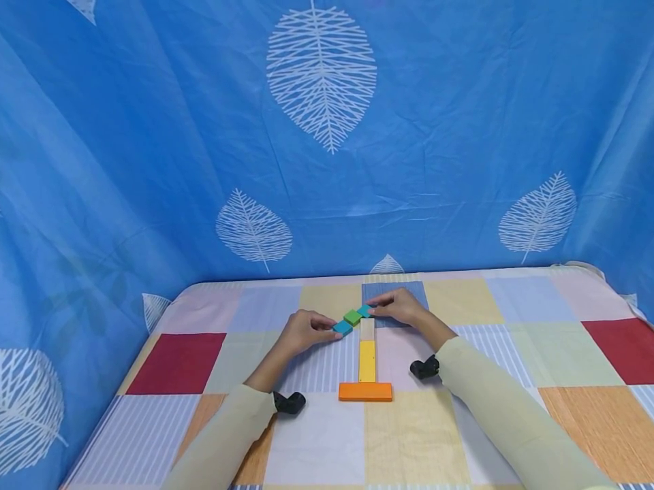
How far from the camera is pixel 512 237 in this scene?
0.692m

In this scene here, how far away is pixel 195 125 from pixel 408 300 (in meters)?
0.517

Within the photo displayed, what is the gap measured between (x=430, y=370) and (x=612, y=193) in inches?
21.38

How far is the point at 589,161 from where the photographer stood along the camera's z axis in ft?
1.861

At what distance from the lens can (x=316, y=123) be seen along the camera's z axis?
0.544 m

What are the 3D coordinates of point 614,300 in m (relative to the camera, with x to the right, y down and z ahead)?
(0.595, 0.128, 0.620)

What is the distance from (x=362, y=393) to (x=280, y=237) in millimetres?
393

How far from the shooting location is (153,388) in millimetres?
604

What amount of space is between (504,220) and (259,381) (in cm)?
59.2

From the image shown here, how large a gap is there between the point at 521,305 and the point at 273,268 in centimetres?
57.4

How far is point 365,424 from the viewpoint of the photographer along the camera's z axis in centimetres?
50.2

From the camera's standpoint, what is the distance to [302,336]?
58.5 cm

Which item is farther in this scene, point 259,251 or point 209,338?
point 259,251

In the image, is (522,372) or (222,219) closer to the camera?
(522,372)

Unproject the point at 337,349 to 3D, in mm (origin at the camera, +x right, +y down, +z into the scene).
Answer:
(21, 228, 625)

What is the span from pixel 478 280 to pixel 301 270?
1.400 feet

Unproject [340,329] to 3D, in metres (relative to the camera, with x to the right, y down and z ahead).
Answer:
(0.029, 0.191, 0.650)

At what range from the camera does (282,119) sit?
0.538 m

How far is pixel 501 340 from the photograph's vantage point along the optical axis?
59.0cm

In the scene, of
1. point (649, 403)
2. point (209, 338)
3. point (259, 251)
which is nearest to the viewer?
point (649, 403)

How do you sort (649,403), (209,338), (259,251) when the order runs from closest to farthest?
1. (649,403)
2. (209,338)
3. (259,251)

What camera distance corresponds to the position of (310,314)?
24.89 inches

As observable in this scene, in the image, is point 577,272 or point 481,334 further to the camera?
point 577,272
